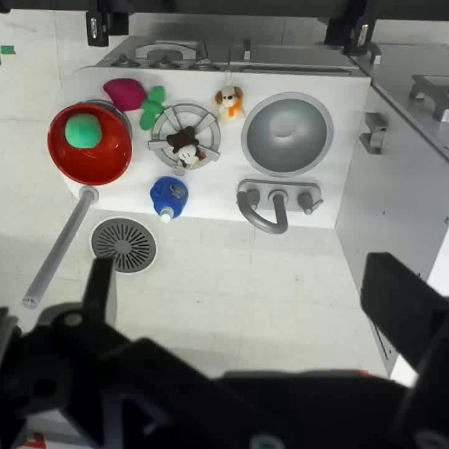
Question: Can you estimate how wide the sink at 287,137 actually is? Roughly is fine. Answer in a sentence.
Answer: I'd say 6 inches.

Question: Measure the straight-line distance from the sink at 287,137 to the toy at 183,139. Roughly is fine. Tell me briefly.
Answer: Looks like 8 inches.

